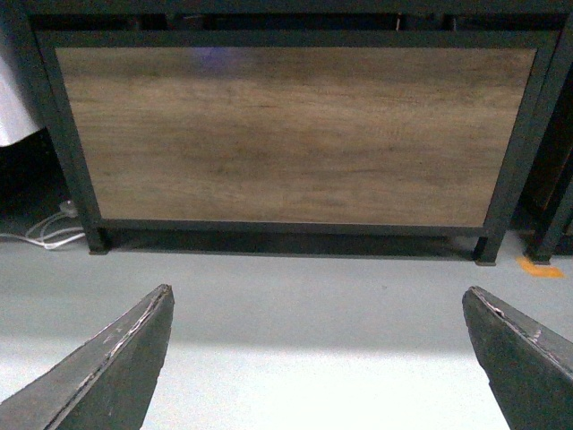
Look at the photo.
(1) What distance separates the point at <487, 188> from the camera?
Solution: 31.4 inches
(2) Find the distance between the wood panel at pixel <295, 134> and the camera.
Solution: 29.4 inches
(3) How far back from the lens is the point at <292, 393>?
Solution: 25.0 inches
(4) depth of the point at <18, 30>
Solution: 27.2 inches
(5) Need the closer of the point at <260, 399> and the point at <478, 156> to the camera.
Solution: the point at <260, 399>
